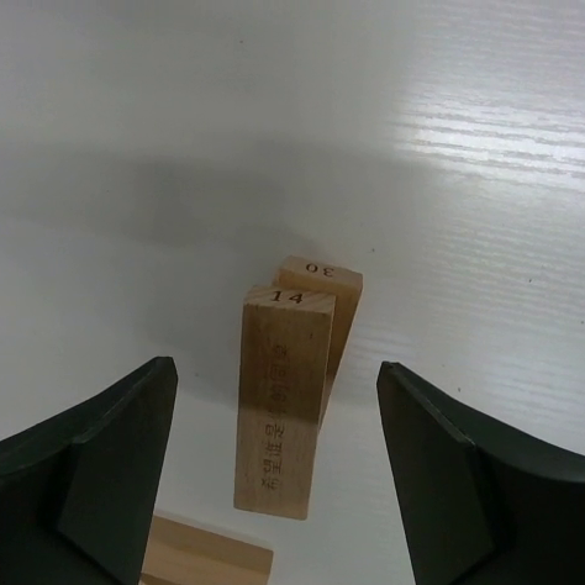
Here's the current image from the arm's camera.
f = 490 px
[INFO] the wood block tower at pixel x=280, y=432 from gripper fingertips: 1.8 cm
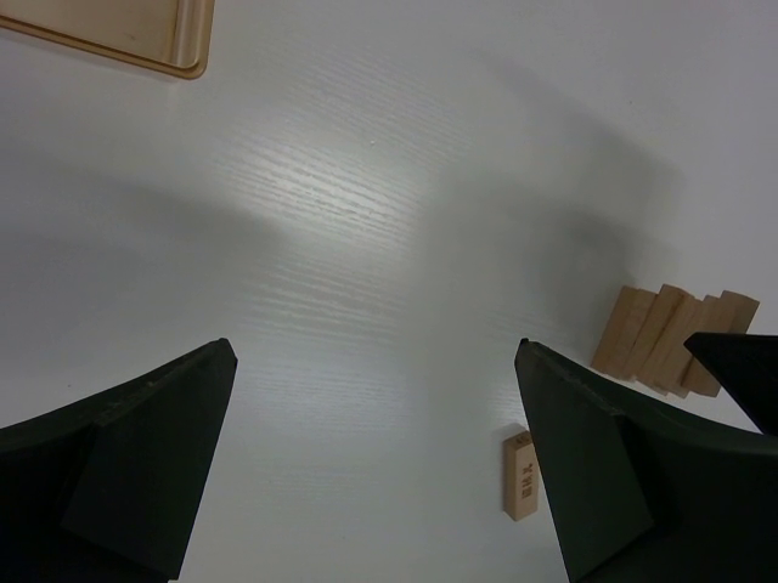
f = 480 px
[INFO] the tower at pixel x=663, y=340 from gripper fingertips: 29.4 cm
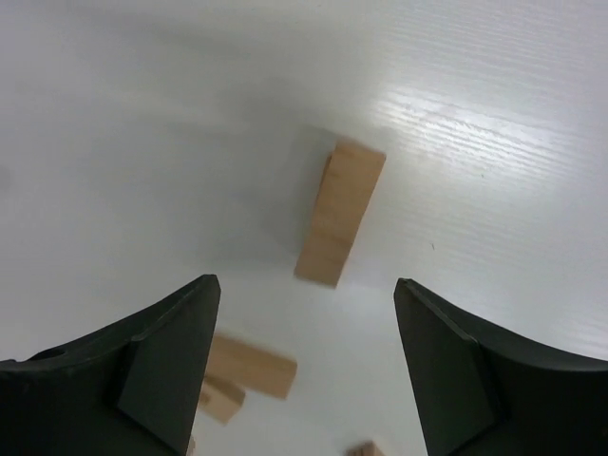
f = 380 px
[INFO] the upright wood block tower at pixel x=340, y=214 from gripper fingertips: 5.0 cm
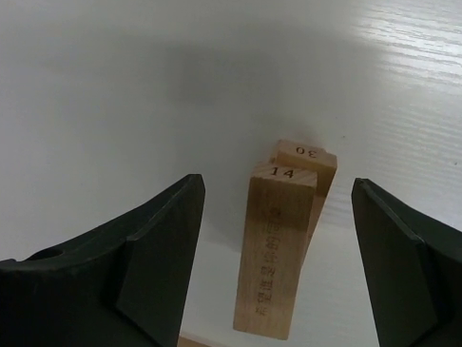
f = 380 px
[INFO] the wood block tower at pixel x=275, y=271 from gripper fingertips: 3.3 cm
